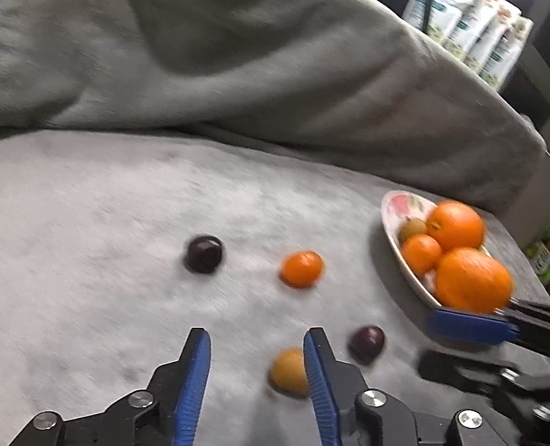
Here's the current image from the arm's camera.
[request] From this vantage point, how far off is the spot at pixel (x=41, y=286) (metres)? Roughly is fine.
[reply] 0.14 m
[request] Estimate how far from the lens the spot at pixel (x=509, y=221) is. Give it in metres. Roughly is fine.
[reply] 0.62 m
[request] What is the distance between the camera and the spot at pixel (x=114, y=147) (metres)? Roughly is fine.
[reply] 0.25 m
[request] What's the camera's distance to the spot at pixel (x=507, y=192) (metres)? Roughly is fine.
[reply] 0.51 m
[request] How far into the scene is the spot at pixel (x=431, y=104), counting from the camera (metres)? Roughly is fine.
[reply] 0.35 m
